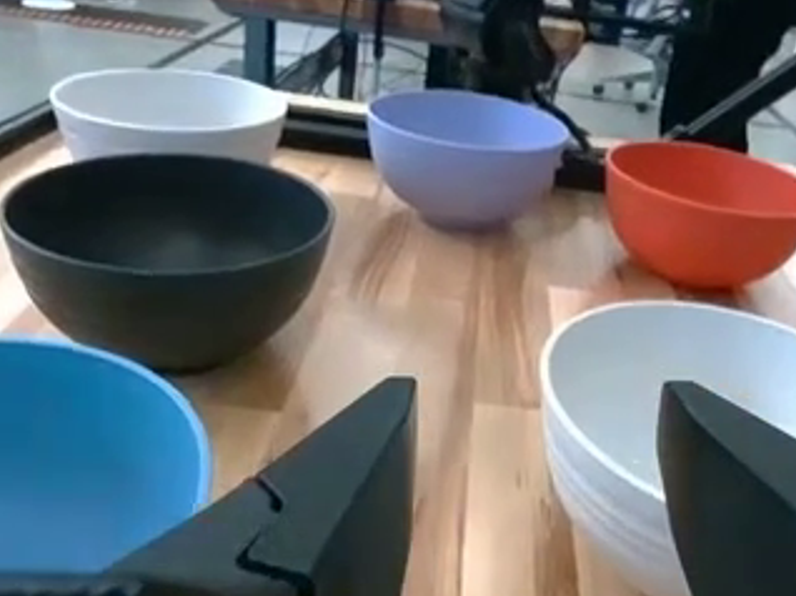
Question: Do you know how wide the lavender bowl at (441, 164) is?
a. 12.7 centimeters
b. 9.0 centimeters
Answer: a

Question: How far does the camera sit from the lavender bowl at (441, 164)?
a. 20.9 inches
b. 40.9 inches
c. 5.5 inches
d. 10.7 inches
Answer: a

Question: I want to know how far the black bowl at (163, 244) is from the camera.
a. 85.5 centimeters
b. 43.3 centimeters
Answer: b

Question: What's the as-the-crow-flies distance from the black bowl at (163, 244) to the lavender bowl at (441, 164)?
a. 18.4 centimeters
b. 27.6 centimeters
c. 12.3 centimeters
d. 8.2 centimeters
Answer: a

